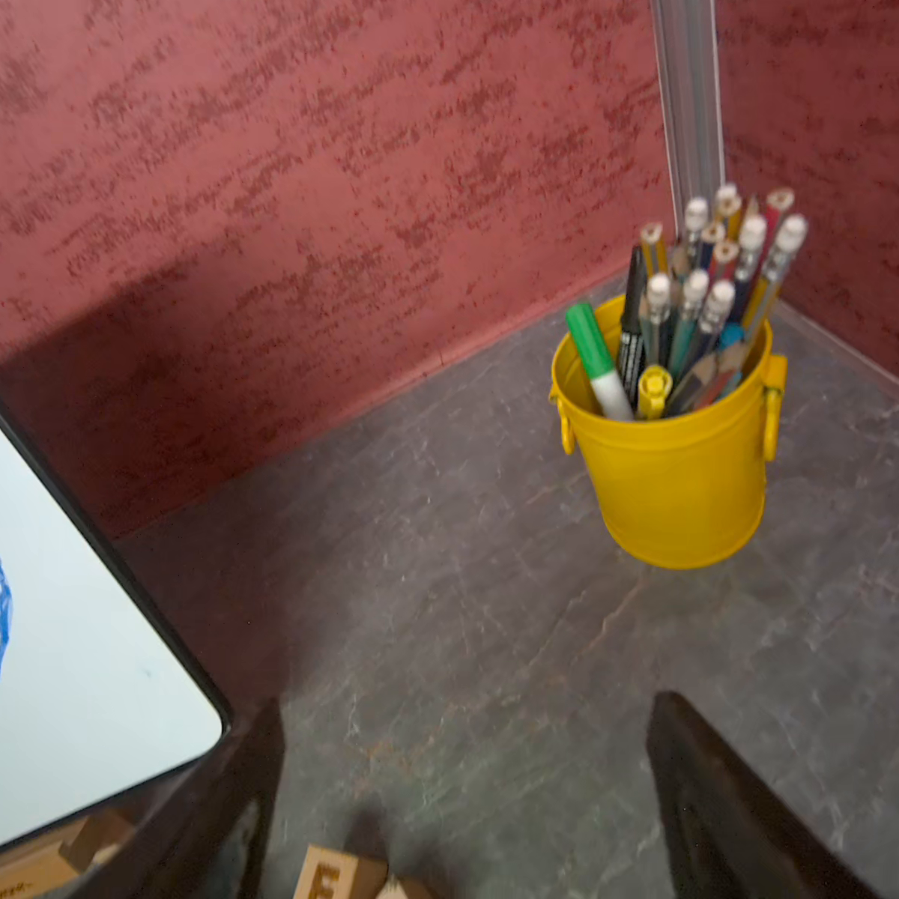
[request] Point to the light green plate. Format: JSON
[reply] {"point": null}
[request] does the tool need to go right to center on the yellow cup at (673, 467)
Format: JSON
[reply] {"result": true}
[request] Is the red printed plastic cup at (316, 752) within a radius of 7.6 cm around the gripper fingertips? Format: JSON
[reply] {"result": null}
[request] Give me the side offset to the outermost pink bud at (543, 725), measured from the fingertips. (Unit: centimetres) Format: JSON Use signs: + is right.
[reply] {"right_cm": null}
